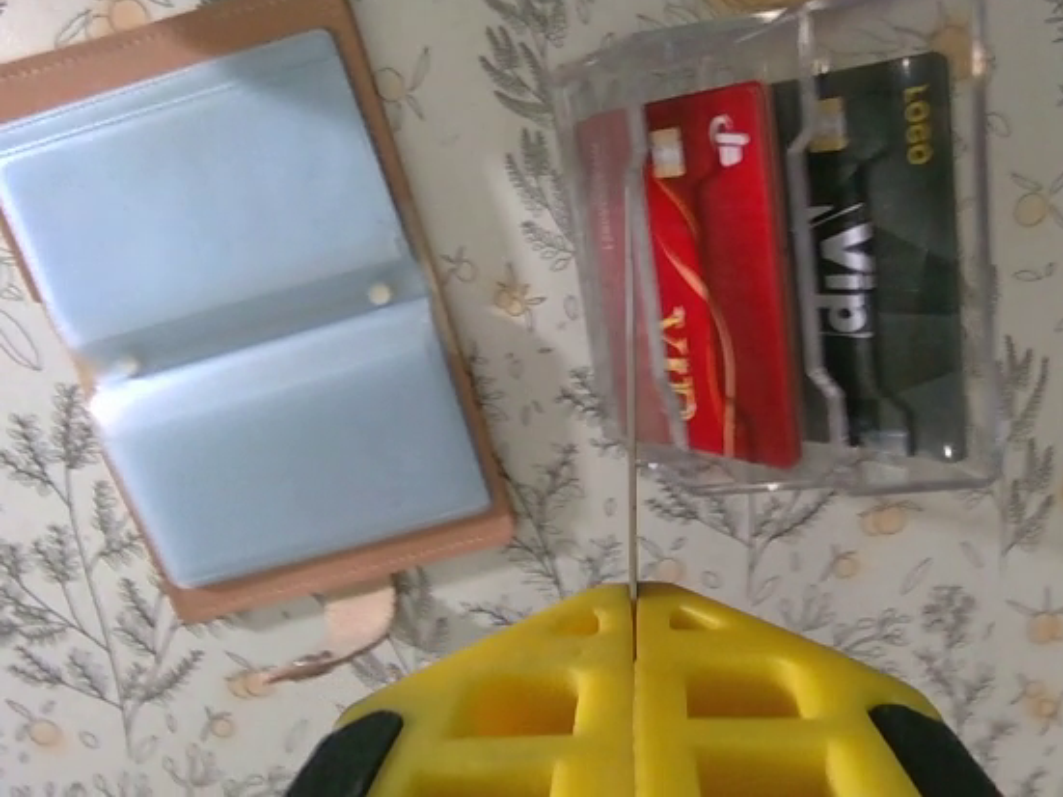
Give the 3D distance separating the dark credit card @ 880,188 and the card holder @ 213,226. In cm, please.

16.3 cm.

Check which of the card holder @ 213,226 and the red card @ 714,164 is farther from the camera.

The card holder.

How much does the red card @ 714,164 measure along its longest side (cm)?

8.5 cm.

